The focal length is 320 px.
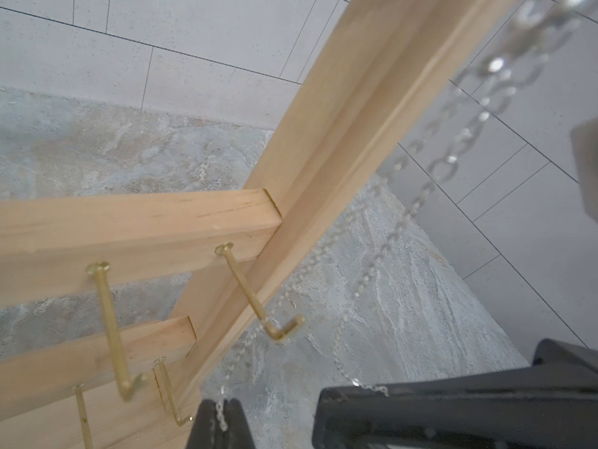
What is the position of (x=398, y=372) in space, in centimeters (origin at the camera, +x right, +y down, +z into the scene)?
(9.4, 14.0, 35.7)

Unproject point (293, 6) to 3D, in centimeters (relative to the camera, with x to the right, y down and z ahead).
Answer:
(-1.3, -28.1, 45.7)

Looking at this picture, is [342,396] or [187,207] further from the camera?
[342,396]

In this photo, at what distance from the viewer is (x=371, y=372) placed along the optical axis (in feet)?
1.108

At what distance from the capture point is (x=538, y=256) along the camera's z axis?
1.778 ft

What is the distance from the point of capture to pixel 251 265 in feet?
0.404

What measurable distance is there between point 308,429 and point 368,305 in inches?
6.58

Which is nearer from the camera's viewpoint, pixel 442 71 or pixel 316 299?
pixel 442 71

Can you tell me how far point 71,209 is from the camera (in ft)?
0.225

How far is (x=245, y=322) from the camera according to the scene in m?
0.144

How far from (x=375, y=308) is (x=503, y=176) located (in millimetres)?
312

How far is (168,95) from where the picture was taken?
0.448 meters

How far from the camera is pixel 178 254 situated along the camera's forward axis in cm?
9.0

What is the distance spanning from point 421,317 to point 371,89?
0.399m

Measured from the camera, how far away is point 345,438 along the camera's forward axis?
0.109 meters

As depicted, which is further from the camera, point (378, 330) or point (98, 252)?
point (378, 330)

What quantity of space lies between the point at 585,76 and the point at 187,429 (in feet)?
1.973
